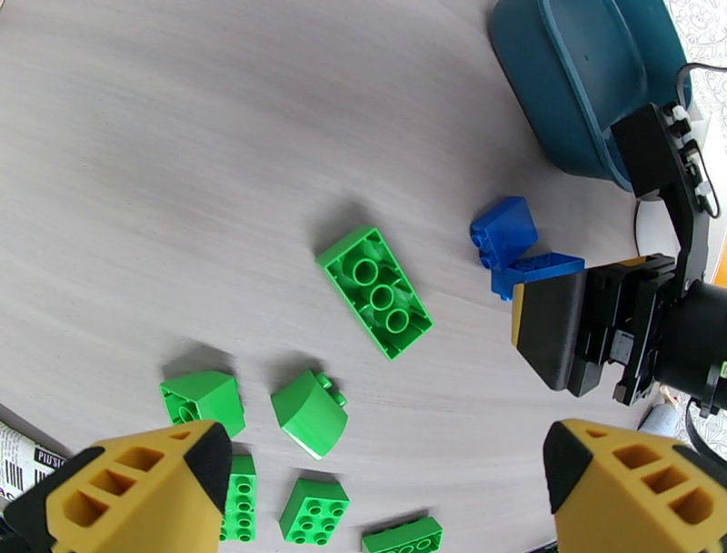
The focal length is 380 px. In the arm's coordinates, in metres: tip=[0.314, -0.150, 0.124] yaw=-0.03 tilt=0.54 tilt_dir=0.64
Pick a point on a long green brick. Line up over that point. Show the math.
Long green brick: pixel (374, 291)
Where the gripper would land: (281, 330)
Error right in the image ~ 0.044 m
Error up in the image ~ 0.020 m
Image right, in the arm's axes = (cos(yaw), sin(yaw)) = (cos(-0.03), sin(-0.03)) = (1.000, -0.030)
Image up, in the arm's axes = (-sin(yaw), cos(yaw)) = (0.030, 1.000)
Move = error right * image right + error up * image up = 0.044 * (1.000, -0.030) + 0.020 * (0.030, 1.000) = (0.045, 0.019) m
New position = tip + move = (0.314, -0.150) + (0.045, 0.019) = (0.359, -0.131) m
Length of the move = sqrt(0.045**2 + 0.019**2) = 0.049 m
Lined up already (within 0.02 m)? 0.049 >= 0.02, so no
